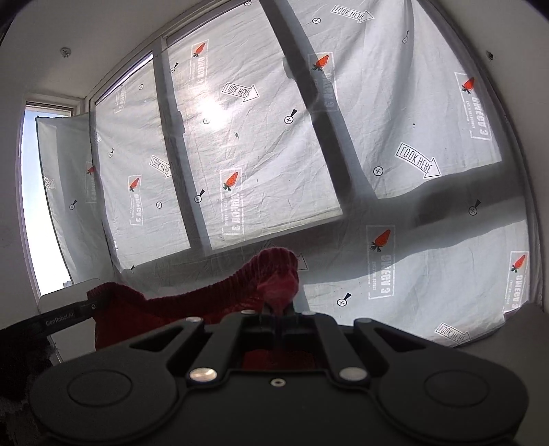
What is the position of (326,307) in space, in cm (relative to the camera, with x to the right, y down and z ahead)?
(14.2, 21.3, 75.5)

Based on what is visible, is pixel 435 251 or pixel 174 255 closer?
pixel 435 251

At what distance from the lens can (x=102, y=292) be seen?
207 millimetres

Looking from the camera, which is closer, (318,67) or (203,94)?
(318,67)

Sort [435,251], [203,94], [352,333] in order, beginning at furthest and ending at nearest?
1. [203,94]
2. [435,251]
3. [352,333]

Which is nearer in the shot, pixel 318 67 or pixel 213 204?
pixel 318 67

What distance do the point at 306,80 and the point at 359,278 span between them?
0.631m

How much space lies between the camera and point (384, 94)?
2.058 feet

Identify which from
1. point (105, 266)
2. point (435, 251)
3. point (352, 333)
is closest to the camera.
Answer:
point (352, 333)

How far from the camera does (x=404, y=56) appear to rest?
578 millimetres

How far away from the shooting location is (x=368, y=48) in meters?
0.612

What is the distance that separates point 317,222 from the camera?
2.444 ft

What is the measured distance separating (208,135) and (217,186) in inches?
7.56

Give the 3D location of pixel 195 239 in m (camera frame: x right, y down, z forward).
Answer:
(-0.307, 0.006, 0.894)

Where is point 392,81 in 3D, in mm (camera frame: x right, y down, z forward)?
(338, -470, 610)

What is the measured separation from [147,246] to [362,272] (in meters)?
0.843

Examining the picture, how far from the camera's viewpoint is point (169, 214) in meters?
0.917

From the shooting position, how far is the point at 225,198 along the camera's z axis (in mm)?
838

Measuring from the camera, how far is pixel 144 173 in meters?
0.935

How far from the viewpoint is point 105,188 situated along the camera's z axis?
102.8 cm

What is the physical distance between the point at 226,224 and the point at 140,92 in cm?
76.7

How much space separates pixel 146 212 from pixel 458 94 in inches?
47.78

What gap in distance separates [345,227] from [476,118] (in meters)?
0.553
